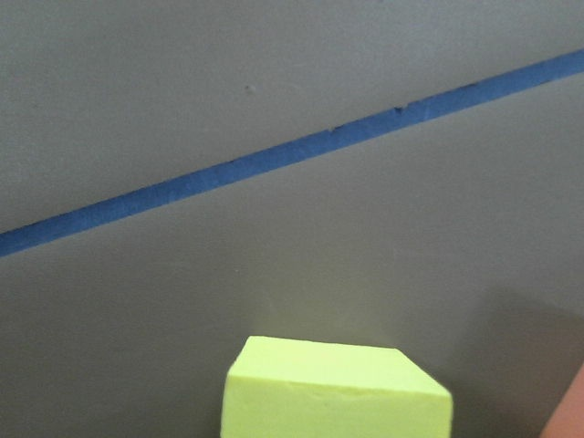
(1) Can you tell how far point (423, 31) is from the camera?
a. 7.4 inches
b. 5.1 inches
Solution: a. 7.4 inches
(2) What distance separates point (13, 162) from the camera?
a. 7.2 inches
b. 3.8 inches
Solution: a. 7.2 inches
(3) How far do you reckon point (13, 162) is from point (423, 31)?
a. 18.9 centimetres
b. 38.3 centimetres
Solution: a. 18.9 centimetres
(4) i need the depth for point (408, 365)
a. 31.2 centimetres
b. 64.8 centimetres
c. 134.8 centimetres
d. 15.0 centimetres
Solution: d. 15.0 centimetres
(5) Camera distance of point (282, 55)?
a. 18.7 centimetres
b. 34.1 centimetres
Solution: a. 18.7 centimetres
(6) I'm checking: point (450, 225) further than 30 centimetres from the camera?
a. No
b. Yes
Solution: a. No
